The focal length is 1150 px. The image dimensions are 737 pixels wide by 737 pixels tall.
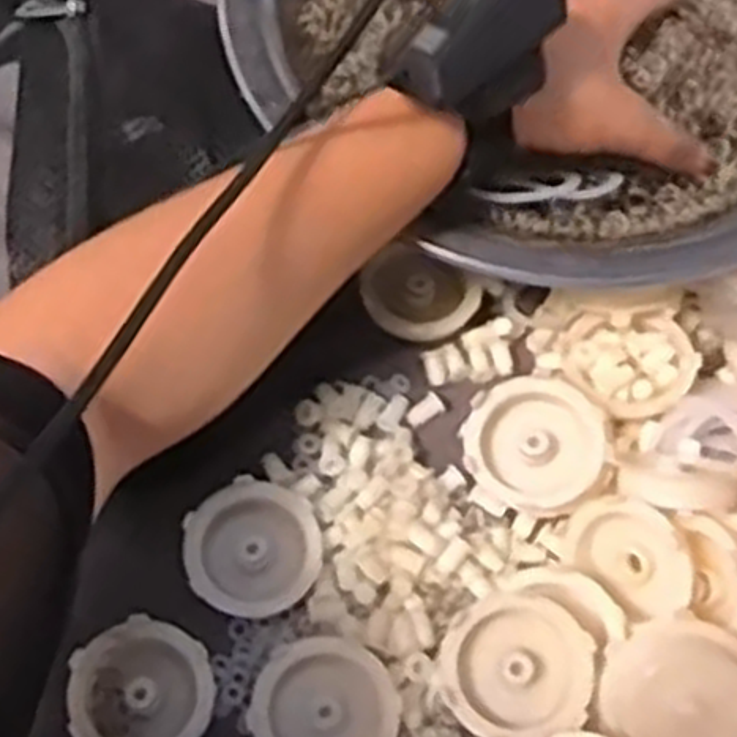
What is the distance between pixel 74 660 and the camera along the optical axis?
0.427 meters

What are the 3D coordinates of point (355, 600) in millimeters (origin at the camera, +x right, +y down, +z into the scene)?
(-5, 92, 453)

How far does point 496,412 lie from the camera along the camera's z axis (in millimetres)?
477

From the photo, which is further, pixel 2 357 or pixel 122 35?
pixel 122 35

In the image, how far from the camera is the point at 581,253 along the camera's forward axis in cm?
47.8

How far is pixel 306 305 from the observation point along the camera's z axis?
0.427 m

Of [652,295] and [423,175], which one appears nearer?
[423,175]

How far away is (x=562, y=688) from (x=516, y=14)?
0.794ft

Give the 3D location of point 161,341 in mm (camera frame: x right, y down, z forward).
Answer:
(-71, -9, 390)

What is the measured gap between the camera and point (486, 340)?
517 mm

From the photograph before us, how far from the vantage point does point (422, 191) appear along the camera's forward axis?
0.436 meters

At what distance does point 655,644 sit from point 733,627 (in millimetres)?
34

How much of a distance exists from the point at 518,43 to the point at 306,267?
108 mm

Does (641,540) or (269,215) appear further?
(641,540)

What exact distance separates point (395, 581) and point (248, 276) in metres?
0.139

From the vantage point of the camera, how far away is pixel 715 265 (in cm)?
47.5

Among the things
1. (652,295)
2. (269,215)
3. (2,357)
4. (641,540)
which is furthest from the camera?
(652,295)

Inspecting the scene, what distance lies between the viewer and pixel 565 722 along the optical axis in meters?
0.412

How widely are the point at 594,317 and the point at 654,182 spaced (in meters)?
0.065

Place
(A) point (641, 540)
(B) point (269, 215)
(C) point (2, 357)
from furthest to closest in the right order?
1. (A) point (641, 540)
2. (B) point (269, 215)
3. (C) point (2, 357)

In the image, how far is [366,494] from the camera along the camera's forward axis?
18.55 inches

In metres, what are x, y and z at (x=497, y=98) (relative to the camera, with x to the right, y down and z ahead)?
(0.046, -0.097, 0.421)

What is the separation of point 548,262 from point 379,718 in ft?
0.632
